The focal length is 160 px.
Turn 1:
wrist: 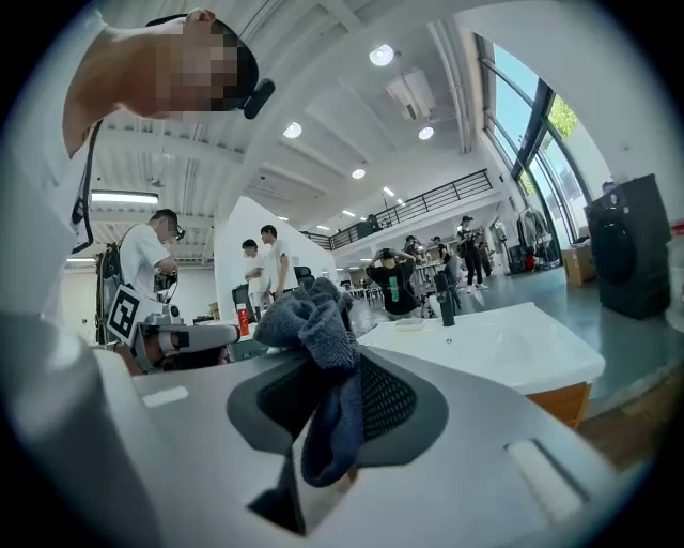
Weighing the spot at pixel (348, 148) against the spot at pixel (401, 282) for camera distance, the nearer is the spot at pixel (401, 282).
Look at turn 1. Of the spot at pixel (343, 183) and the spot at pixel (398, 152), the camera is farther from the spot at pixel (343, 183).
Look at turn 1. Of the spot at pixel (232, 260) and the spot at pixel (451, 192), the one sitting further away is the spot at pixel (451, 192).
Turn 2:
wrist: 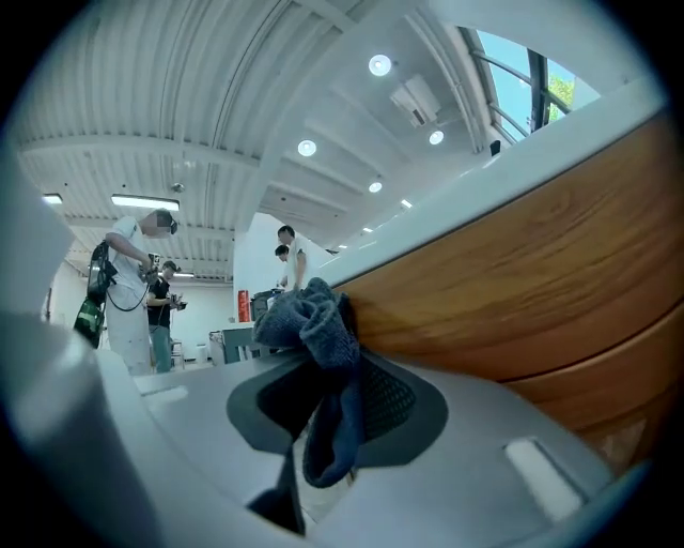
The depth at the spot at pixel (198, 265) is 3.88 m.
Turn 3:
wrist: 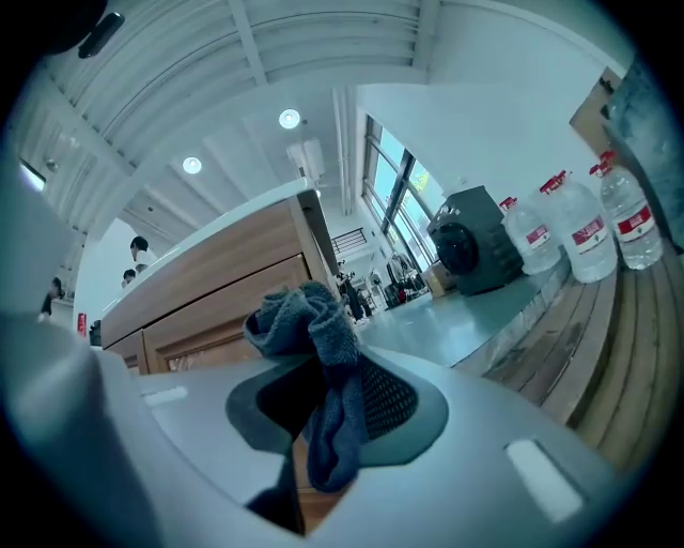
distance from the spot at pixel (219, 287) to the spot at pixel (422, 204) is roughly 3.84 m
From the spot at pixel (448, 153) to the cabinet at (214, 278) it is 2.72 m.
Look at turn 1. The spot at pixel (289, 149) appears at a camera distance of 5.33 m.
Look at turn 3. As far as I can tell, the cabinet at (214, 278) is 0.15 m from the camera.
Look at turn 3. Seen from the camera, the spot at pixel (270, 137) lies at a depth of 4.04 m.
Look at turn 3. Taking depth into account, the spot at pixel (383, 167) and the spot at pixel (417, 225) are 1.96 m apart.
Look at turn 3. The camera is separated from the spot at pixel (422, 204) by 3.20 m.
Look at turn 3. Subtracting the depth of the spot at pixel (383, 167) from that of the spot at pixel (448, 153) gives -2.36 m.
